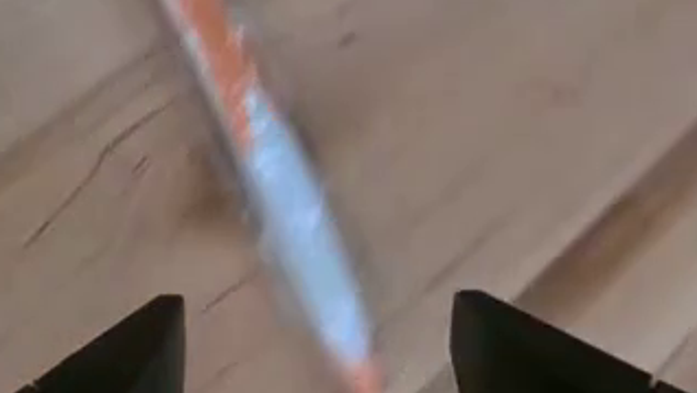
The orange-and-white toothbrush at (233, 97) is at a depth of 146 mm.
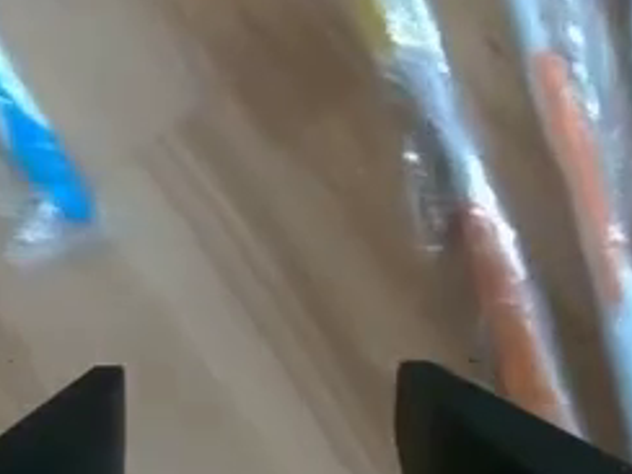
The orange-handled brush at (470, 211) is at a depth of 205 mm.
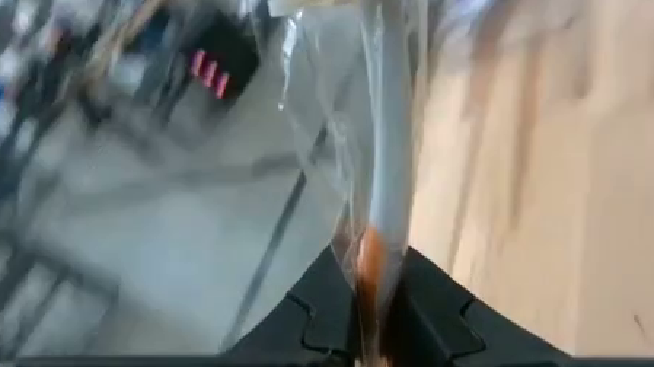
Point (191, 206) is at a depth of 3065 mm.
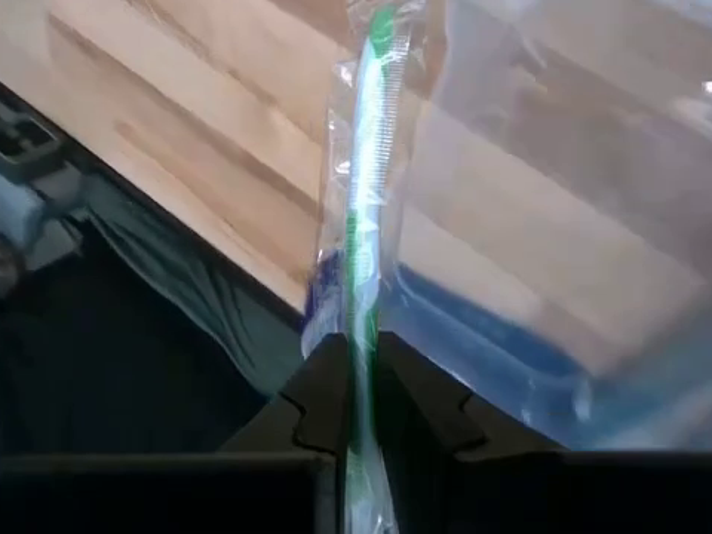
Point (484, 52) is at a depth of 207 mm.
